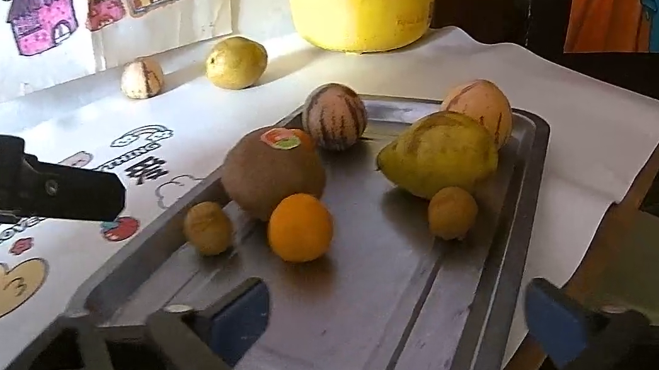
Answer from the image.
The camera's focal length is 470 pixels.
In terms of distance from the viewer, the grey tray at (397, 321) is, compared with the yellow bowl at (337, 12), closer.
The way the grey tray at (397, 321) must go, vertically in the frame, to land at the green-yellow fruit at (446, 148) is up.
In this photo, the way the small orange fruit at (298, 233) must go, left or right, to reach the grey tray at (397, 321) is right.
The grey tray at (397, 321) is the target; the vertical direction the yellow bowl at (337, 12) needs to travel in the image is down.
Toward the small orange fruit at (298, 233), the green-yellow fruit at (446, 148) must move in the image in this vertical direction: down.
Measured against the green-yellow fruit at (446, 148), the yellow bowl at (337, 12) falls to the left in the image.
